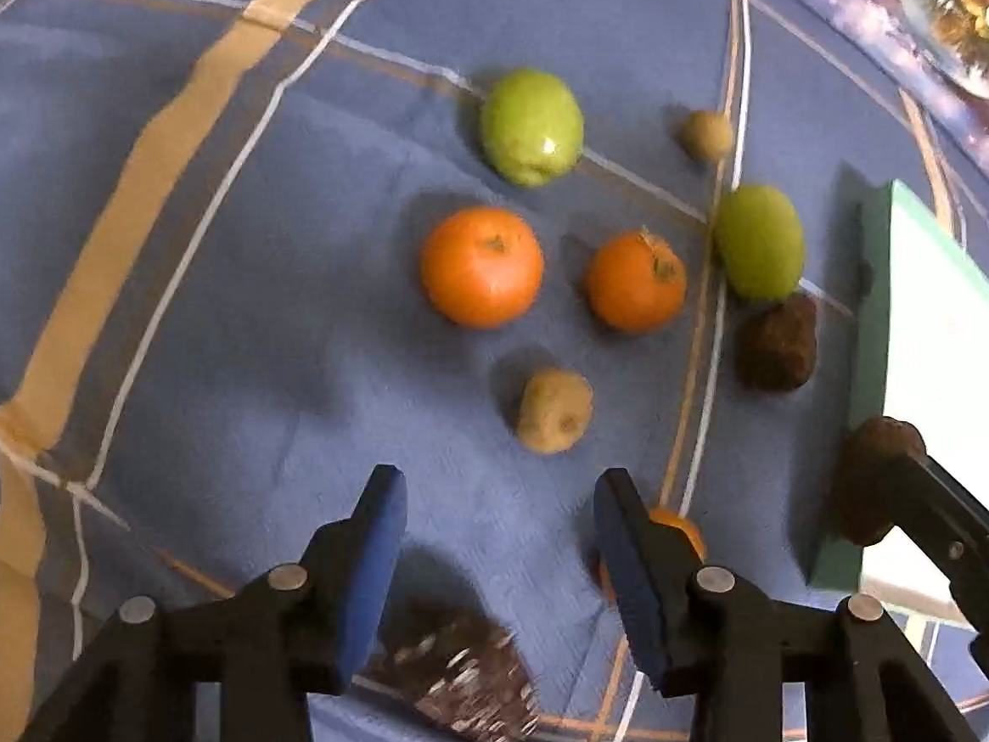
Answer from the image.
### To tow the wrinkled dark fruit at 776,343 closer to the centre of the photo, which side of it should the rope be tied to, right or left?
left

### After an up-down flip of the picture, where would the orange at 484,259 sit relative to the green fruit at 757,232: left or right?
left

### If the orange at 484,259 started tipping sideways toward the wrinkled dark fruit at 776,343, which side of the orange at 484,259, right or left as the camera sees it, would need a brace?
right

